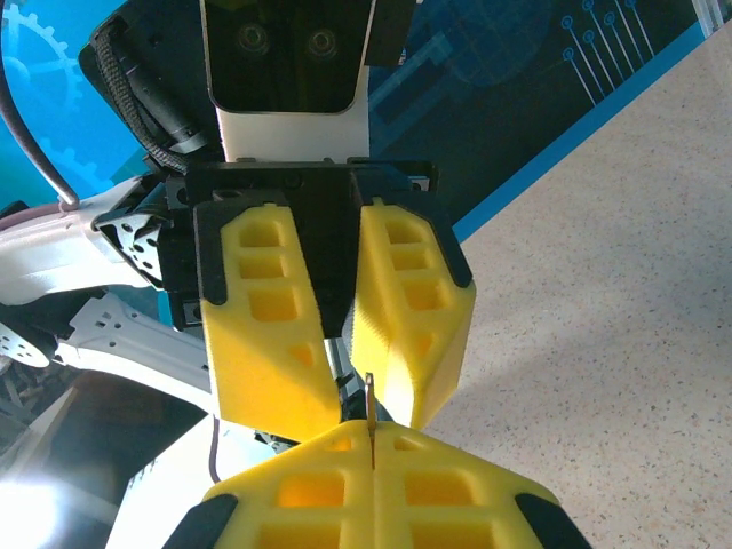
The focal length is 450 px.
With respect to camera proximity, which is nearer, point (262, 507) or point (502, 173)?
point (262, 507)

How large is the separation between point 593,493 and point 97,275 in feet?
1.299

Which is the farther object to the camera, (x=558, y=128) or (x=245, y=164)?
(x=558, y=128)

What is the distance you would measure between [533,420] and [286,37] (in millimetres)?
391

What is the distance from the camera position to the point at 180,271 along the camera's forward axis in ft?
0.504

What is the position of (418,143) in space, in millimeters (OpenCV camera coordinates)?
(78, -211, 696)

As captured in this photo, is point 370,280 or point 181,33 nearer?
point 370,280

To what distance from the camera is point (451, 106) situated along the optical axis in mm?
681

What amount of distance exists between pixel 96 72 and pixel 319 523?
0.220 meters

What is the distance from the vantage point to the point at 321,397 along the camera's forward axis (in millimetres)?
91

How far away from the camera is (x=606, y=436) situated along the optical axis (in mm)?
358

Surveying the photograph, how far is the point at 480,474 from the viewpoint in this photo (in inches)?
2.69

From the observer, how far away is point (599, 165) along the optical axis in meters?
0.595

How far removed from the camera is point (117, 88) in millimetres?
191

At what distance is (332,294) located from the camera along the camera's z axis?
16.7 centimetres

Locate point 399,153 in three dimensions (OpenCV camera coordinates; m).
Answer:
(0.050, -0.195, 0.698)

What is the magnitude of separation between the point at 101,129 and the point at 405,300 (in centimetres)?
64.8
